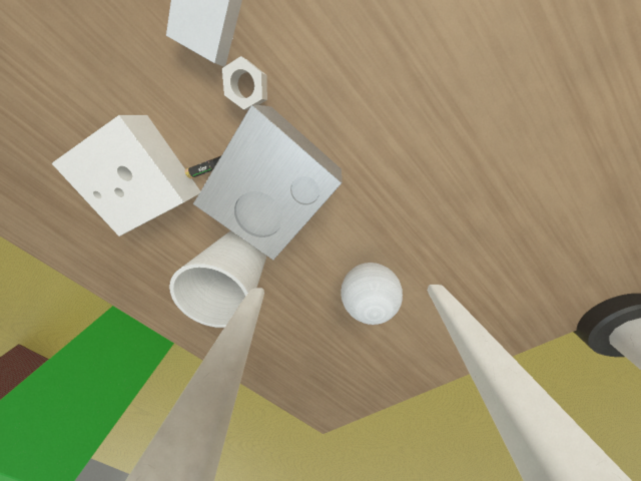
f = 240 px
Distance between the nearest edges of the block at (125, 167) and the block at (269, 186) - 24 millimetres
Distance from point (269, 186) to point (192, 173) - 102 millimetres
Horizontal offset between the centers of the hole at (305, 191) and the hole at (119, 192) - 185 millimetres
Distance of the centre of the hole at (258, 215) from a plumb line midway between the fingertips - 74 millimetres
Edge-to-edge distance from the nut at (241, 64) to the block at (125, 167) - 85 millimetres
